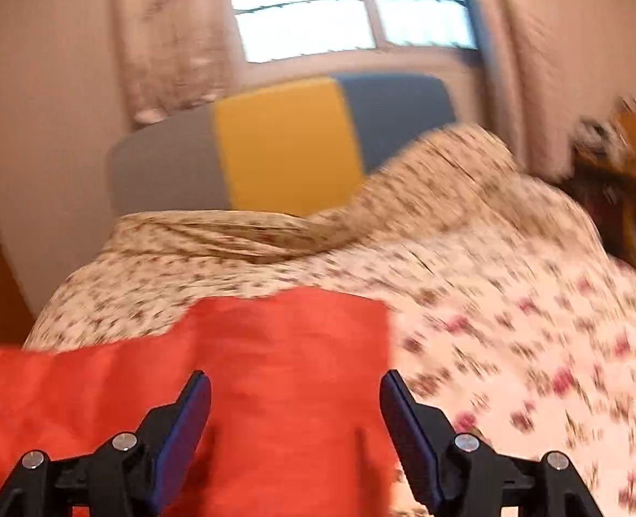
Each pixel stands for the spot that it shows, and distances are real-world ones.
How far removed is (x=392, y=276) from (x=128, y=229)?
749mm

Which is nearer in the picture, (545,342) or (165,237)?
(545,342)

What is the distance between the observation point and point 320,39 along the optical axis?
1.125 metres

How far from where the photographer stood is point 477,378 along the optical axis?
0.753ft

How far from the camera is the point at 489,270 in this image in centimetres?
37.7

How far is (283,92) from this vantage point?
889mm

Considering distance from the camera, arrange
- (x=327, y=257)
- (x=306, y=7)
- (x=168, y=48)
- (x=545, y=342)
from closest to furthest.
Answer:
(x=545, y=342)
(x=327, y=257)
(x=168, y=48)
(x=306, y=7)

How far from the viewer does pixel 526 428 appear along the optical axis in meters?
0.175

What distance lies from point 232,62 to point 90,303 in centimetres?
93.1

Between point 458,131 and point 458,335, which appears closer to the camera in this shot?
point 458,335

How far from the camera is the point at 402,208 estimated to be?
924 millimetres

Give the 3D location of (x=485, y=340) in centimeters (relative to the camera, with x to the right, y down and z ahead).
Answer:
(15.1, 6.9, 26.6)

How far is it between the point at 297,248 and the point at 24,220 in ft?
4.416

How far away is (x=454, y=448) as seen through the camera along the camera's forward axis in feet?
0.214

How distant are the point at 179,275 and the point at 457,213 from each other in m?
0.772

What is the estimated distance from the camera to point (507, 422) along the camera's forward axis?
18.5 cm

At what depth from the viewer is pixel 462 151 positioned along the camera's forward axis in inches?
34.97

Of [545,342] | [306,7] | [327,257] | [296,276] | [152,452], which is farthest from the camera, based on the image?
[306,7]

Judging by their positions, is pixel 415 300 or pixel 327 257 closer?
pixel 415 300

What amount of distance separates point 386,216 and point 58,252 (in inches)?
55.23

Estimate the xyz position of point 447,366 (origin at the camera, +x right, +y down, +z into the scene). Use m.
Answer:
(0.107, 0.085, 0.248)

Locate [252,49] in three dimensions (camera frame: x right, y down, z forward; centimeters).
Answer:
(-23.4, -82.7, 110.9)

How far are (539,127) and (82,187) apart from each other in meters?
1.812
